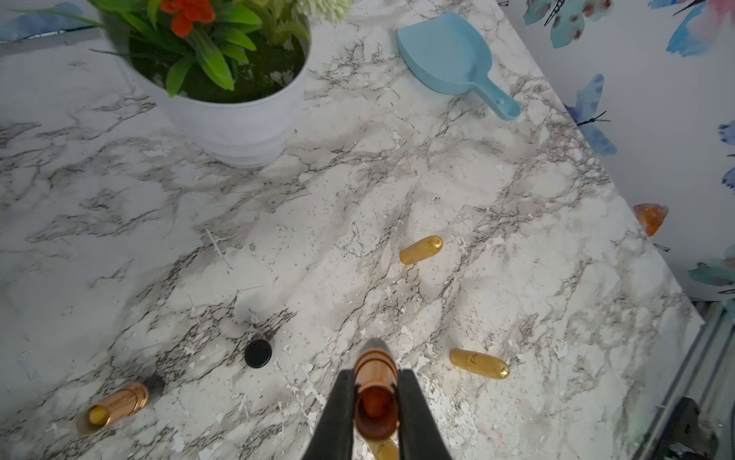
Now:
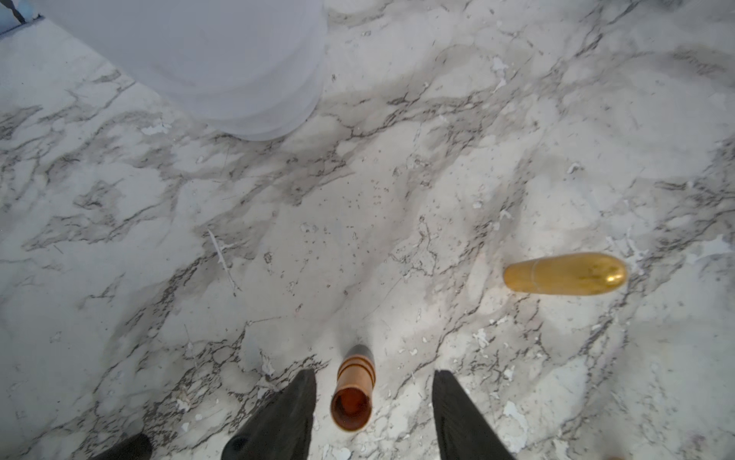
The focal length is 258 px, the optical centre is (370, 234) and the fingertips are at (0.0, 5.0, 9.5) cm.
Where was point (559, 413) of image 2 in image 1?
[428, 329]
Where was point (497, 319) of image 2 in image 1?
[397, 281]
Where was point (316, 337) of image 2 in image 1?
[288, 297]
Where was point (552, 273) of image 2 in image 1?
[419, 247]
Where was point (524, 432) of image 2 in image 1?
[411, 341]
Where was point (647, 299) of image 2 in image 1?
[469, 267]
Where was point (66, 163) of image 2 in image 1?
[69, 172]
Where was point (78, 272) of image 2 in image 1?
[88, 259]
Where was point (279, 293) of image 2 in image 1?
[261, 270]
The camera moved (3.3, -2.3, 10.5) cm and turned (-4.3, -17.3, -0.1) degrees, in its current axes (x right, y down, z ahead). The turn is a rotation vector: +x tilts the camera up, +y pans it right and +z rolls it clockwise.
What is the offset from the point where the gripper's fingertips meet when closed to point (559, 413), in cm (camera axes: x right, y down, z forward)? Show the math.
Same point in image 1: (428, 329)
Lens distortion: small
With the camera's turn undone = (428, 329) rotated by (4.3, 17.3, 0.1) degrees = (516, 318)
Parallax in y = 318 - 413 = -95 px
Pixels from centre = 318 - 234 = 84 px
Depth = (focal length · move down - pixels from centre · move ahead) / parallax = (258 · (-2.3) - 84 · 10.5) / (-95) = (-593.4 - 882) / (-95) = -1475.4 / (-95) = 15.5 cm
Right of the camera ≈ 11.3 cm
Down from the camera ≈ 10.1 cm
Offset = (right, down, depth) - fingertips = (11.3, 10.1, 15.5) - (0.0, 5.0, 9.5) = (11.3, 5.1, 6.0) cm
Would the fingertips close on that exact spot? no
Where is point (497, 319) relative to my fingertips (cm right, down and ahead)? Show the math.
Same point in image 1: (397, 281)
Lens distortion: small
With the camera's turn undone = (397, 281) rotated by (4.3, 17.3, 0.1) degrees = (480, 264)
Parallax in y = 264 - 319 = -55 px
Pixels from centre = 264 - 234 = 30 px
Depth = (focal length · move down - pixels from centre · move ahead) / parallax = (258 · (-2.3) - 30 · 10.5) / (-55) = (-593.4 - 315) / (-55) = -908.4 / (-55) = 16.5 cm
Right of the camera ≈ 8.1 cm
Down from the camera ≈ 5.1 cm
Offset = (right, down, depth) - fingertips = (8.1, 5.1, 16.5) - (0.0, 5.0, 9.5) = (8.1, 0.1, 7.0) cm
Would the fingertips close on that exact spot? no
